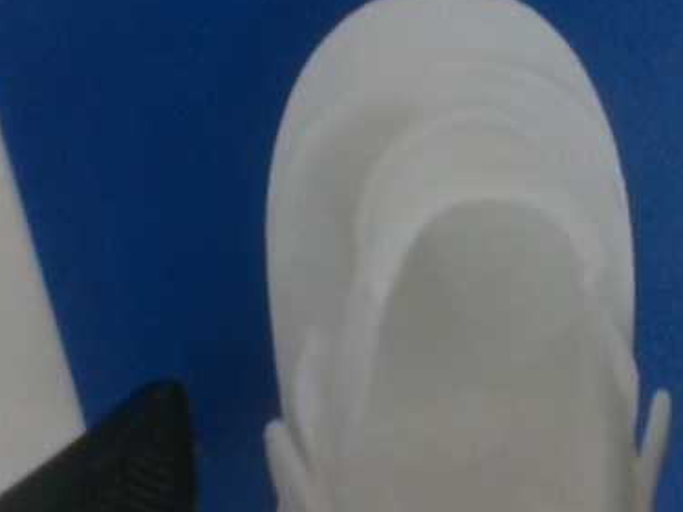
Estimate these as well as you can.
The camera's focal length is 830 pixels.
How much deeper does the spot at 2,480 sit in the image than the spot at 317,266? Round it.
The spot at 2,480 is 2 cm farther back.
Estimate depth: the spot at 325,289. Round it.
I'd say 13 cm.
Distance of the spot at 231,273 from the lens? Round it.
The spot at 231,273 sits about 14 cm away.
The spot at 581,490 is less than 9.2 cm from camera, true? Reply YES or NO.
NO
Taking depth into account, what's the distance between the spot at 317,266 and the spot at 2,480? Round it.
Around 7 cm.
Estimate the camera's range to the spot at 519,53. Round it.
The camera is 12 cm from the spot at 519,53.
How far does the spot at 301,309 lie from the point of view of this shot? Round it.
13 cm from the camera.
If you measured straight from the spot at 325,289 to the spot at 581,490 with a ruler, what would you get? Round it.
It comes to 5 cm.
